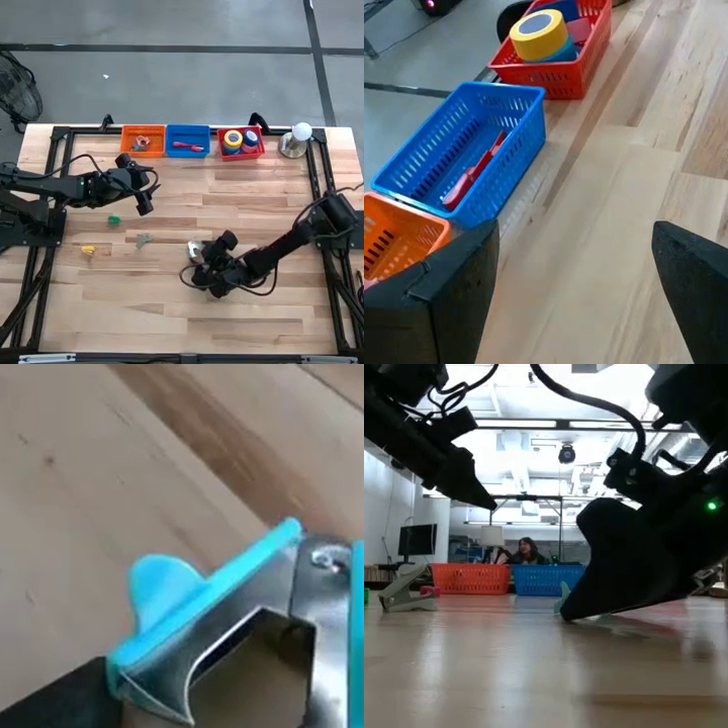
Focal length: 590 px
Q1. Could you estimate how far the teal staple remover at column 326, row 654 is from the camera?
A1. ~9.4 cm

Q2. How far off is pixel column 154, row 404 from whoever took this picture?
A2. ~16.7 cm

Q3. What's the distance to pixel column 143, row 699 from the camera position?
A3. ~9.5 cm

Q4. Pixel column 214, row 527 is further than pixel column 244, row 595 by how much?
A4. ~3.4 cm

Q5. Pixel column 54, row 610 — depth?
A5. ~12.7 cm

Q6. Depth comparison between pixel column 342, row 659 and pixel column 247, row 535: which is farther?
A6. Pixel column 247, row 535

